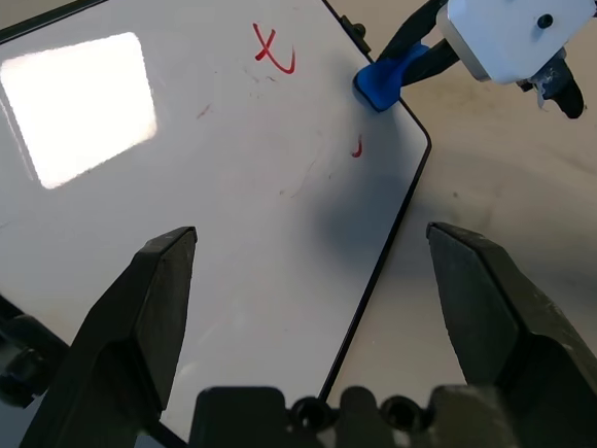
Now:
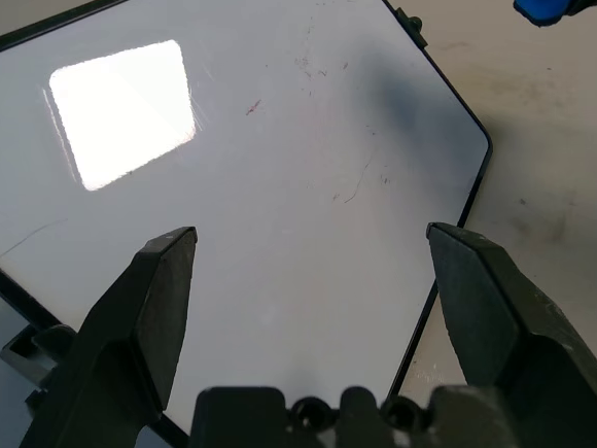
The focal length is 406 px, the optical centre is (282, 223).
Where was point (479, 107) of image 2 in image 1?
[420, 108]
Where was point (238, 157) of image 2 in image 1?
[190, 156]
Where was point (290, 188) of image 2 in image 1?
[240, 186]
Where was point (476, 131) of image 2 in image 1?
[416, 130]
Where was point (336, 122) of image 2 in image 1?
[283, 123]
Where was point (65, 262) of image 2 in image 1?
[26, 256]
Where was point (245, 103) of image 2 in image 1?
[196, 106]
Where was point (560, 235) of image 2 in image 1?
[487, 224]
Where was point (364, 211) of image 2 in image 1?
[310, 206]
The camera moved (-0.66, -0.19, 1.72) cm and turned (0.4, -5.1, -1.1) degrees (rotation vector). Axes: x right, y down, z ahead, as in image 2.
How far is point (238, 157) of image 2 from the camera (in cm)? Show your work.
In image 1: (190, 156)
Lens distortion: small
Without the rotation = (190, 156) rotated by (-0.4, 5.1, 1.1) degrees = (229, 159)
Shift in x = 229 - 238 = -9 px, too small to triangulate
Depth by eye ≈ 18.4 cm
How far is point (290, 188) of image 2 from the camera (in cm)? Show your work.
In image 1: (240, 186)
Lens distortion: small
Without the rotation = (240, 186) rotated by (-0.4, 5.1, 1.1) degrees = (277, 189)
Shift in x = 277 - 290 = -13 px
Pixels from centre = 277 - 282 = -5 px
Depth = (focal length * move right - pixels from centre * move ahead) / shift = (406 * (-0.66) - (-5) * 1.72) / (-13) = (-267.96 - (-8.6)) / (-13) = -259.36 / (-13) = 20.0 cm
